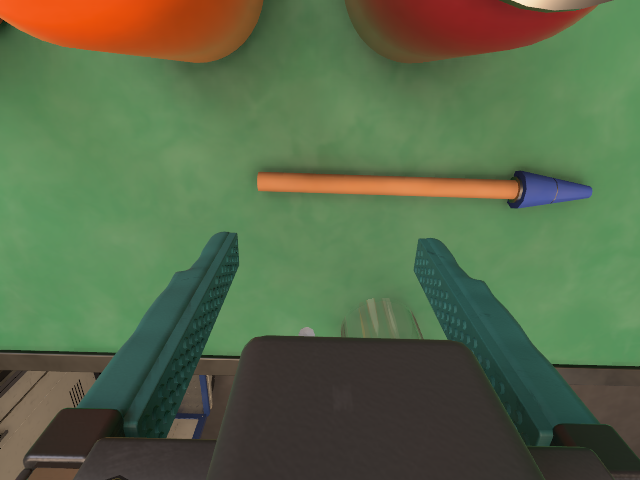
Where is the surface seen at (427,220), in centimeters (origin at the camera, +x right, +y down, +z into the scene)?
(9.4, -1.7, 32.0)

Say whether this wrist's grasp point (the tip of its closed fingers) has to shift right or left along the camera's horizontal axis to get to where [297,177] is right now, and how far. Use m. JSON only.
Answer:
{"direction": "left", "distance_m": 0.021}

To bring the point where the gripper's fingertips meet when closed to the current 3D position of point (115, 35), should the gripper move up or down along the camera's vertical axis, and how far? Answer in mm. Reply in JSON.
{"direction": "up", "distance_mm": 78}

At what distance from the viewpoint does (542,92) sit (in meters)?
0.278

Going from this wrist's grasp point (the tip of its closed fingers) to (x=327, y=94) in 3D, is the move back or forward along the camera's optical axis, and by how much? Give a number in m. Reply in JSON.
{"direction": "forward", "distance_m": 0.110}

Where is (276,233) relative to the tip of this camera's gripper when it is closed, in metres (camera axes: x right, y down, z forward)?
(-0.042, -0.011, 0.156)

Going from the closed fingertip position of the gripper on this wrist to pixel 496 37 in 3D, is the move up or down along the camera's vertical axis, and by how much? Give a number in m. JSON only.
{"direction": "up", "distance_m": 0.076}

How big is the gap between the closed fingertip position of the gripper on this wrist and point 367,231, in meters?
0.161

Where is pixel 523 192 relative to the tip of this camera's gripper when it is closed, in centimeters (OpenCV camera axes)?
(15.7, -4.3, 12.0)

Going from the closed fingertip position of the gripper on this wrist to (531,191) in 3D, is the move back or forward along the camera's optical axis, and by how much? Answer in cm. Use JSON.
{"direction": "forward", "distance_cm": 11.8}

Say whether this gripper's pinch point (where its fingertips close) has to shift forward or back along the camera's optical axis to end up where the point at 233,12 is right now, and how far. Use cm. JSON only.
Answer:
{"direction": "forward", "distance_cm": 2.3}

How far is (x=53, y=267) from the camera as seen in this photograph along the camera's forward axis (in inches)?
13.34

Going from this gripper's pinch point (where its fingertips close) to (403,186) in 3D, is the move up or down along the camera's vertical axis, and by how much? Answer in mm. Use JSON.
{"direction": "up", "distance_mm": 48}

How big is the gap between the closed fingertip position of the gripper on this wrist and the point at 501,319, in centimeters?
8.0

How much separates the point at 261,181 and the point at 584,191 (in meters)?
0.259

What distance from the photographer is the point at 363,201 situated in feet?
1.027

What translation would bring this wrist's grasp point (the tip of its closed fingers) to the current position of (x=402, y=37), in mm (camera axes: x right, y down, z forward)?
(35, -99, 1)

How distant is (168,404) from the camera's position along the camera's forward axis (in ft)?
0.293
